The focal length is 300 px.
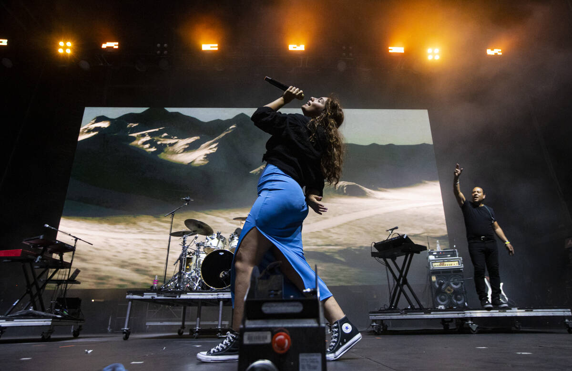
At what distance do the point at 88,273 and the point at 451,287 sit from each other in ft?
17.2

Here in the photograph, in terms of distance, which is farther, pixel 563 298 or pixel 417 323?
pixel 417 323

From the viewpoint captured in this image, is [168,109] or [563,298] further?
[168,109]

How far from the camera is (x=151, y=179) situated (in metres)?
5.21

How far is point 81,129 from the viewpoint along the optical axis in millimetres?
5445

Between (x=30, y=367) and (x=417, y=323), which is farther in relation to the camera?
(x=417, y=323)

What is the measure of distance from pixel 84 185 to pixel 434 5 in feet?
21.4

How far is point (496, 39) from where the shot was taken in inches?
208

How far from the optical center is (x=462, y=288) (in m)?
4.18

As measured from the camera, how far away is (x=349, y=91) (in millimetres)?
5984

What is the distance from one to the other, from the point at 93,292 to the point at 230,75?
4.43m

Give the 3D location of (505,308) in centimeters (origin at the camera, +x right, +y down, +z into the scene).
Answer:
(200, 112, 274)

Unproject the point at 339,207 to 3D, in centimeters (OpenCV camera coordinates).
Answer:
(92, 38, 517)

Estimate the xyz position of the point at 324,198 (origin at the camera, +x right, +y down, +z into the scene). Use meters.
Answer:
(0.67, 0.23, 5.18)

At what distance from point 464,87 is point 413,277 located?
12.2ft

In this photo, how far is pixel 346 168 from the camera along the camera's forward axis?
17.9ft

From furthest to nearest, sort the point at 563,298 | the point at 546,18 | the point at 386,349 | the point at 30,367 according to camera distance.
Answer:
the point at 546,18 > the point at 563,298 > the point at 386,349 > the point at 30,367

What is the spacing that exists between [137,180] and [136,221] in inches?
29.1

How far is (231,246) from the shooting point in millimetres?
3732

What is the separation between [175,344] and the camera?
6.77 ft

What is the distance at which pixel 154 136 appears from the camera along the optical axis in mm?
5527

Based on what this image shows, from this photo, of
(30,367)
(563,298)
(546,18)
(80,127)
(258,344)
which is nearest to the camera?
(258,344)

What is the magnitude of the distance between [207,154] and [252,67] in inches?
75.3
